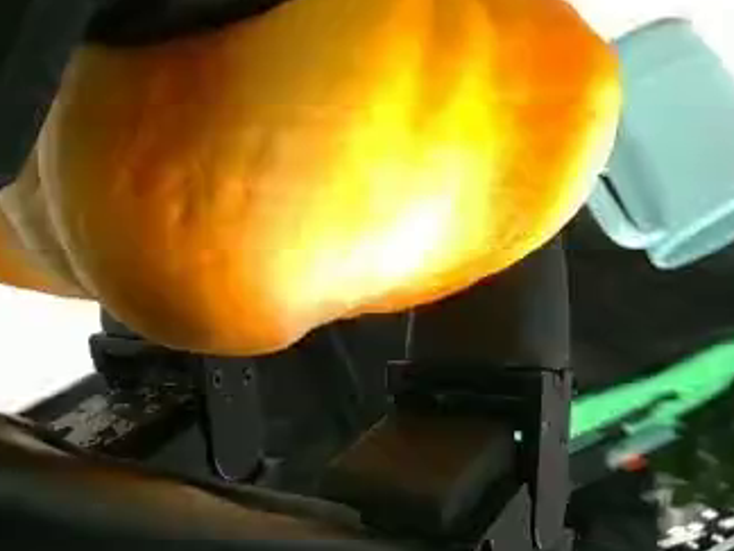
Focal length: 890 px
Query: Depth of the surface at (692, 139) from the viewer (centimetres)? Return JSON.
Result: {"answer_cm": 39.3}
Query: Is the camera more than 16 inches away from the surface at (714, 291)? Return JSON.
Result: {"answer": true}
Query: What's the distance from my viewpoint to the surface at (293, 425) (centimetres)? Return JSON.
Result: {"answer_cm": 75.7}
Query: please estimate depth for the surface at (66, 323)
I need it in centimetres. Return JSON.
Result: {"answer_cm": 41.0}
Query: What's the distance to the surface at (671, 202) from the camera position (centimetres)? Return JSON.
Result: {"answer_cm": 39.0}
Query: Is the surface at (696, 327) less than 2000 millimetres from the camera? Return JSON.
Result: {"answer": true}
